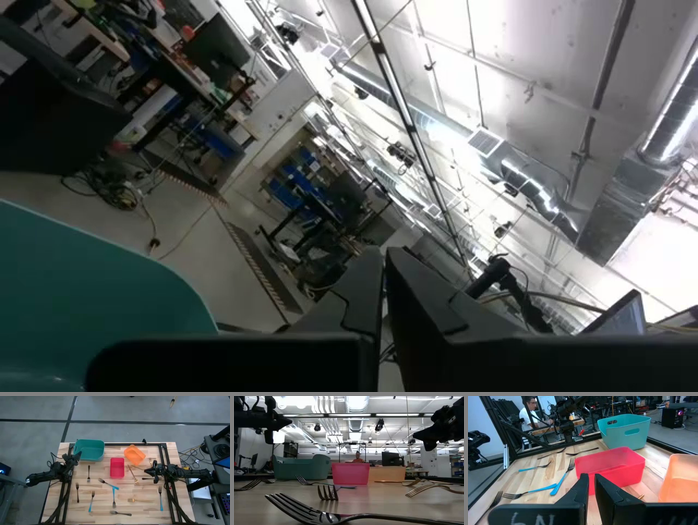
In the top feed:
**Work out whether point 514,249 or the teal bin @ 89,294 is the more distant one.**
Point 514,249.

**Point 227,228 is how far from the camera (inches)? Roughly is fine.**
163 inches.

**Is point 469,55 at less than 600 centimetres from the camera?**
Yes.

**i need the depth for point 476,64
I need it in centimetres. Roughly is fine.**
353 centimetres.

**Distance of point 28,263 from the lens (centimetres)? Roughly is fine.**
25 centimetres.

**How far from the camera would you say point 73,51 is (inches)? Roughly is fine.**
100 inches.

